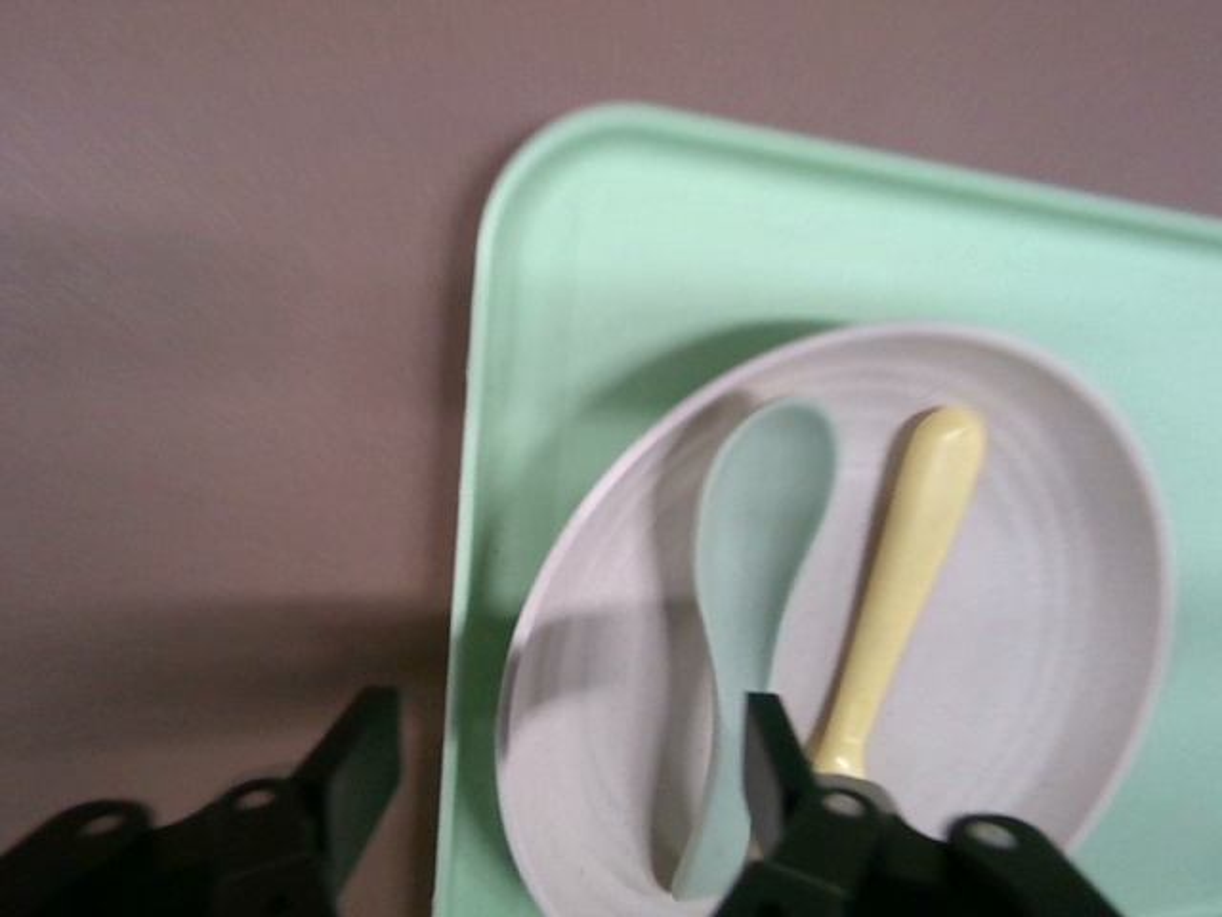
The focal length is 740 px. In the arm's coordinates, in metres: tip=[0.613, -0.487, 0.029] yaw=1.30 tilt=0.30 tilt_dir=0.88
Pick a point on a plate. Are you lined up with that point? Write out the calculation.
Plate: pixel (1016, 705)
Where the gripper would land: (554, 705)
Offset right in the image ≈ 0.149 m
Offset up in the image ≈ -0.030 m
Image right, in the arm's axes = (cos(yaw), sin(yaw)) = (cos(1.30), sin(1.30)) = (0.267, 0.964)
Image up, in the arm's axes = (-sin(yaw), cos(yaw)) = (-0.964, 0.267)
Move = offset right · image right + offset up · image up = 0.149 · (0.267, 0.964) + (-0.030) · (-0.964, 0.267) = (0.069, 0.136) m
New position = tip + move = (0.613, -0.487) + (0.069, 0.136) = (0.682, -0.351) m
Distance to move = √(0.069² + 0.136²) = 0.153 m
Lined up (within 0.02 m)? 0.153 ≥ 0.02, so no
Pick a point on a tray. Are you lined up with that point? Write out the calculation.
Tray: pixel (659, 243)
Where the gripper would land: (554, 705)
Offset right in the image ≈ 0.032 m
Offset up in the image ≈ 0.110 m
Image right, in the arm's axes = (cos(yaw), sin(yaw)) = (cos(1.30), sin(1.30)) = (0.267, 0.964)
Image up, in the arm's axes = (-sin(yaw), cos(yaw)) = (-0.964, 0.267)
Move = offset right · image right + offset up · image up = 0.032 · (0.267, 0.964) + 0.110 · (-0.964, 0.267) = (-0.097, 0.060) m
New position = tip + move = (0.613, -0.487) + (-0.097, 0.060) = (0.516, -0.427) m
Distance to move = √((-0.097)² + 0.060²) = 0.114 m
Lined up (within 0.02 m)? 0.114 ≥ 0.02, so no
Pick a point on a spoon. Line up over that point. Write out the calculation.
Spoon: pixel (944, 453)
Where the gripper would land: (554, 705)
Offset right in the image ≈ 0.108 m
Offset up in the image ≈ 0.055 m
Image right, in the arm's axes = (cos(yaw), sin(yaw)) = (cos(1.30), sin(1.30)) = (0.267, 0.964)
Image up, in the arm's axes = (-sin(yaw), cos(yaw)) = (-0.964, 0.267)
Move = offset right · image right + offset up · image up = 0.108 · (0.267, 0.964) + 0.055 · (-0.964, 0.267) = (-0.024, 0.119) m
New position = tip + move = (0.613, -0.487) + (-0.024, 0.119) = (0.589, -0.368) m
Distance to move = √((-0.024)² + 0.119²) = 0.121 m
Lined up before moving (within 0.02 m)? 0.121 ≥ 0.02, so no
